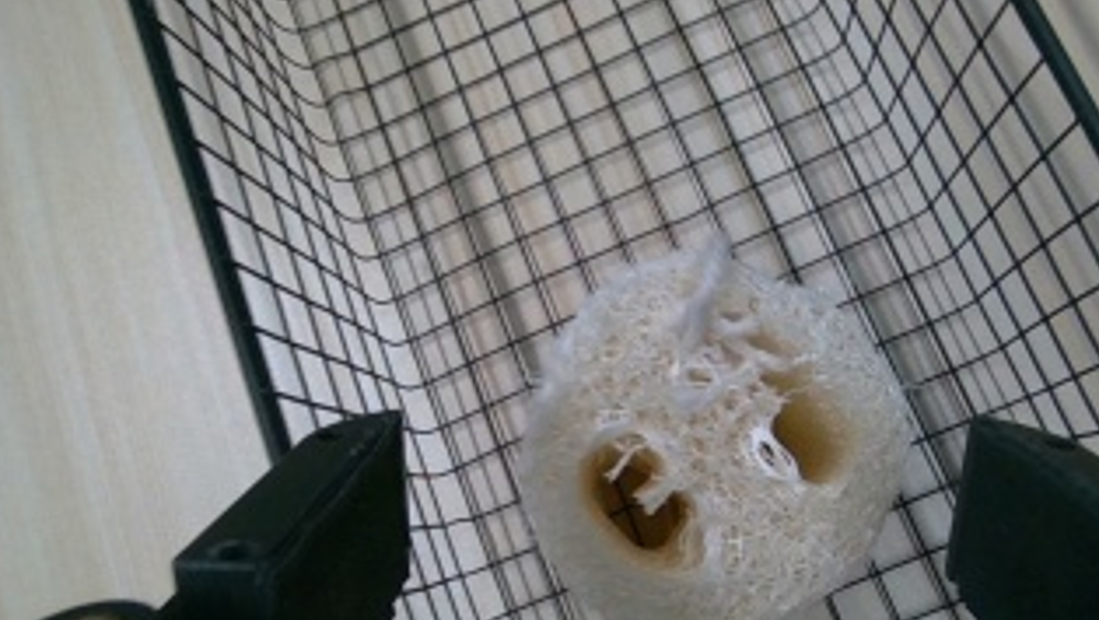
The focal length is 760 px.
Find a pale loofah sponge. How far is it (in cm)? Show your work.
Location: (715, 443)
Opposite edges: (606, 619), (805, 293)
Span in pixels = sqrt((805 - 606)^2 + (619 - 293)^2) = 382 px
Physical span: about 6.0 cm
Depth = focal length * physical span / span in pixels = 760 * 6.0 / 382 = 11.9 cm
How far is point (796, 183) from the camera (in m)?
0.205
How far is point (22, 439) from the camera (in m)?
0.224
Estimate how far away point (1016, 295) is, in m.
0.193
